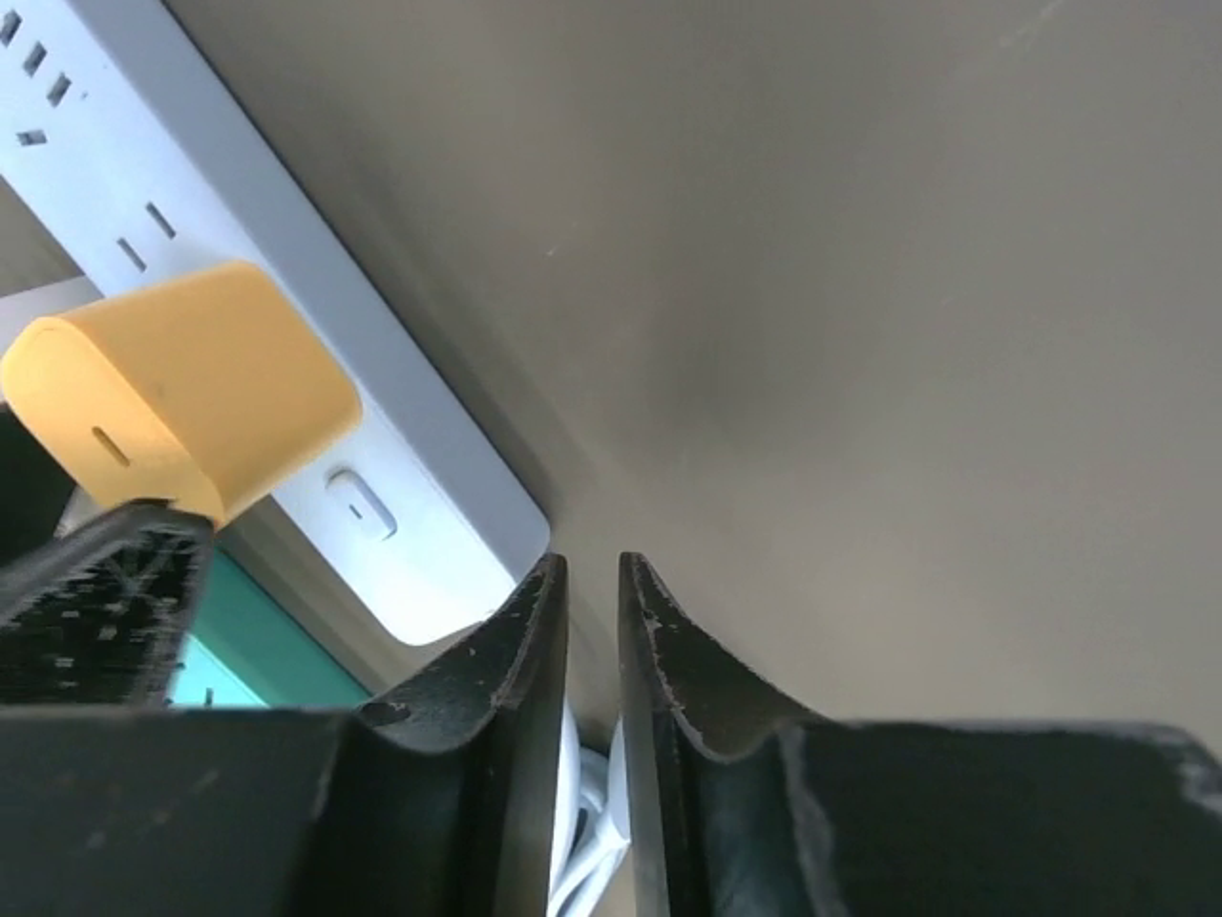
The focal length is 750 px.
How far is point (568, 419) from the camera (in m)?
0.176
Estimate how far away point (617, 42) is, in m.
0.136
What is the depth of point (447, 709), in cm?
7.4
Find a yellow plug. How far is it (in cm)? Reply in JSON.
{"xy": [188, 390], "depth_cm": 12.4}
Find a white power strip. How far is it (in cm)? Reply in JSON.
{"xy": [128, 148], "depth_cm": 14.5}
